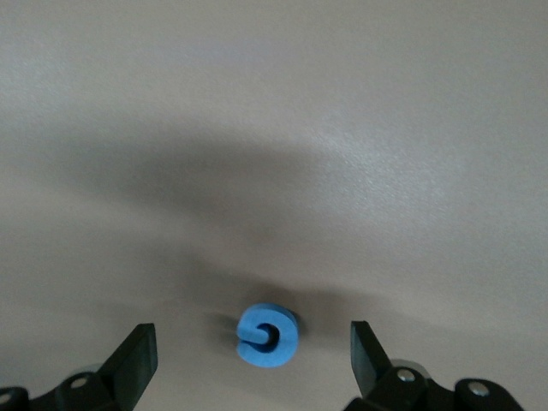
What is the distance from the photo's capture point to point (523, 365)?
173mm

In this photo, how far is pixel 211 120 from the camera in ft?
0.530

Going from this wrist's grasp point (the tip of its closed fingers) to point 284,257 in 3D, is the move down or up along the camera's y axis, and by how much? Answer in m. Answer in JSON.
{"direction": "up", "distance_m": 0.034}

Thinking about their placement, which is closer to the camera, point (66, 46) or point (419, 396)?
point (419, 396)

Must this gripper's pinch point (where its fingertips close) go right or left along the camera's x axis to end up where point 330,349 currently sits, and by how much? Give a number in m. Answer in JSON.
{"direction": "right", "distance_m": 0.039}

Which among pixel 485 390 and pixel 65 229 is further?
pixel 65 229

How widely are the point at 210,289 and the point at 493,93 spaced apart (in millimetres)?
170

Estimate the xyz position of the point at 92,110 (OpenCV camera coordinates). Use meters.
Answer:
(-0.090, -0.048, 0.162)

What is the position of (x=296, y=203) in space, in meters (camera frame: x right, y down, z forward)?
(0.010, -0.002, 0.165)

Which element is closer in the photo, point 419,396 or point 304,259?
point 419,396

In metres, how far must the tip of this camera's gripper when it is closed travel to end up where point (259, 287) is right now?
0.020

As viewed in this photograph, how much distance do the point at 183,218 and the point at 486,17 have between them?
0.175 m

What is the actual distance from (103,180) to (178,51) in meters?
0.073

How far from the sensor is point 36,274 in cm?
17.1

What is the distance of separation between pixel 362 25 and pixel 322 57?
24 mm

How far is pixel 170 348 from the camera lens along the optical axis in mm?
175

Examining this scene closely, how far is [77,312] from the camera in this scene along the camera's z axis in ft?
0.567

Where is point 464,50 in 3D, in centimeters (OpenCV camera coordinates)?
(9.0, -7.5, 15.7)

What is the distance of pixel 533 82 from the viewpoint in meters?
0.158

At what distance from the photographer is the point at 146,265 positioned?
0.557 ft

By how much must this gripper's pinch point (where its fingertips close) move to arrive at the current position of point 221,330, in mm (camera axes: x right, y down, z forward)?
(-18, 5, 9)

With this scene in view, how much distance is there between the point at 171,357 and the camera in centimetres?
17.5

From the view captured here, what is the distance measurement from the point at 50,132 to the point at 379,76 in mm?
164

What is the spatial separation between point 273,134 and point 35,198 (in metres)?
0.125

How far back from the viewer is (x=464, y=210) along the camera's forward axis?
0.541 ft
